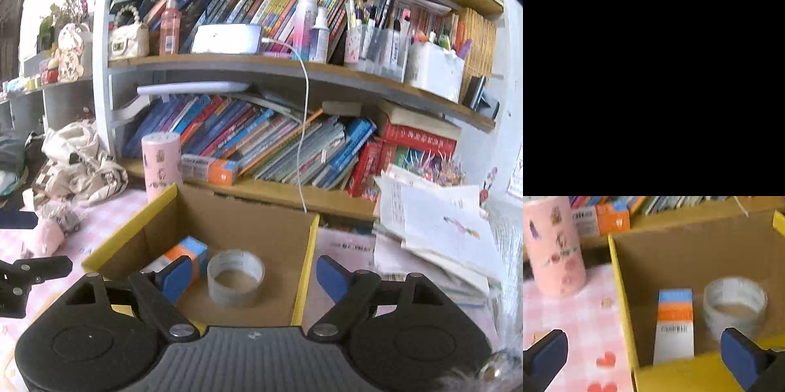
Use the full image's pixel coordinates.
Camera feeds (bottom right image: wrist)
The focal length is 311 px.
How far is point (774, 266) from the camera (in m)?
0.437
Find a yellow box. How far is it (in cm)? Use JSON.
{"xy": [690, 391], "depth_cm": 23.7}
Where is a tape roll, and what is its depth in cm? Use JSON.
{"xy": [734, 305], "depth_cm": 40.8}
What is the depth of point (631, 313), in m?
0.442
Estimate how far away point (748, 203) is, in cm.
64.4
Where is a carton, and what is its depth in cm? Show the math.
Location: (675, 325)
Opposite edges: (656, 327), (693, 327)
Apparent size = 693 - 656 = 37 px
Physical size: about 4.1 cm
Depth = focal length * physical size / apparent size = 311 * 4.1 / 37 = 34.5 cm
